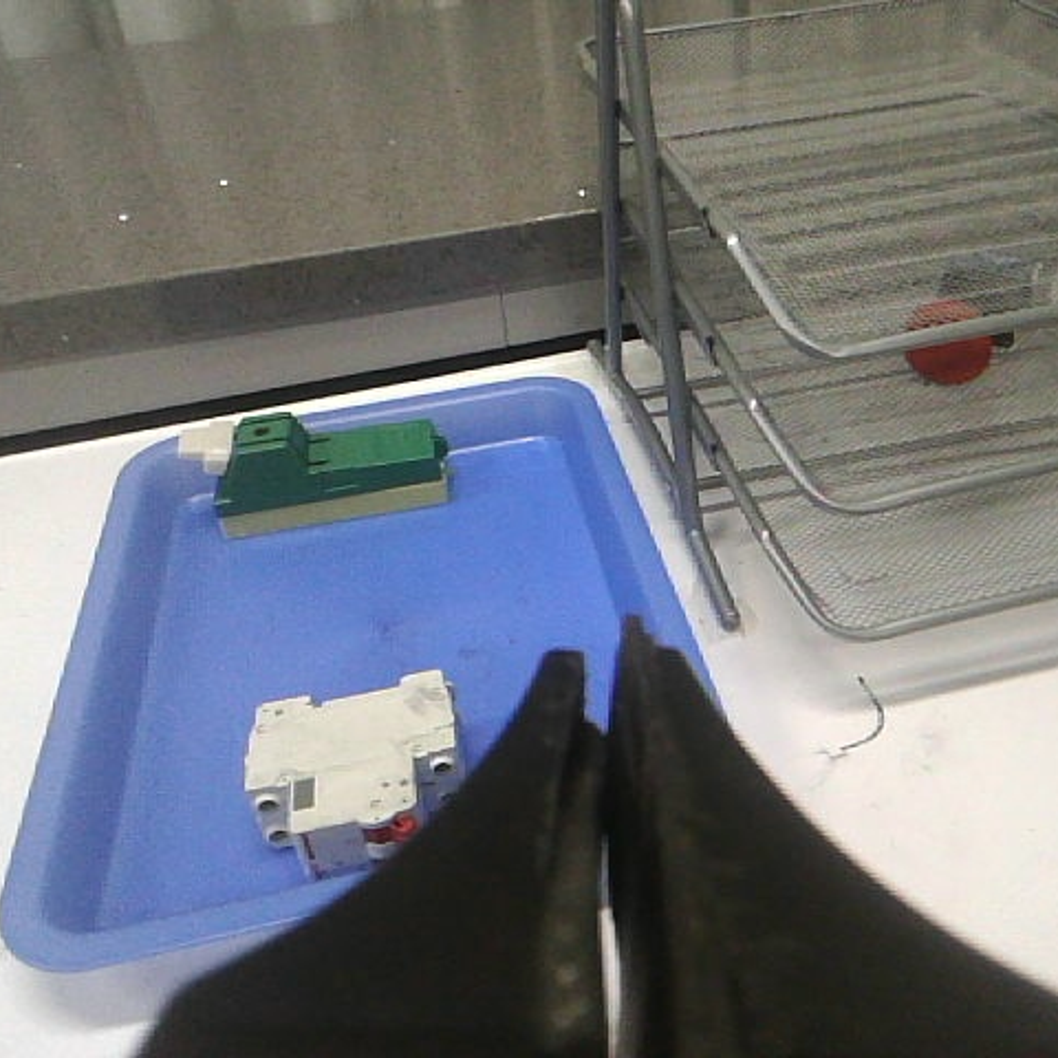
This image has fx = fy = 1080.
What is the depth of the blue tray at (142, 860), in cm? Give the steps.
Actual size ≈ 25.8 cm
Edge pixels: (48, 725), (666, 579)
Apparent size = √((666 - 48)² + (725 - 579)²) = 635 px
Depth = focal length × actual size / apparent size = 1080 × 25.8 / 635 = 43.9 cm
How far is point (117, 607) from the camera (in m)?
0.50
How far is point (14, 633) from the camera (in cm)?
52.7
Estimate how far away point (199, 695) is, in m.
0.48
